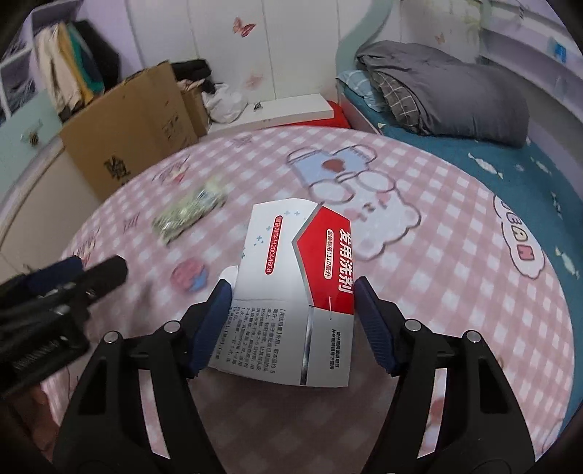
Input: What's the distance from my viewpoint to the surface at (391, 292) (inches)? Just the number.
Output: 4.6
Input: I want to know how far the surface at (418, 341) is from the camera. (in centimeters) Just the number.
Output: 6.2
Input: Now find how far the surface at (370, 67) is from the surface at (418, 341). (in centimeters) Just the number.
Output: 114.4
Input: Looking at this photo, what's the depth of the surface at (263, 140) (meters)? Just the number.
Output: 0.239
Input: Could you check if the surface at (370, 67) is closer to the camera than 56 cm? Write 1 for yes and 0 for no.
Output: 0
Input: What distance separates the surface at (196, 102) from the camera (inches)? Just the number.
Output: 34.6
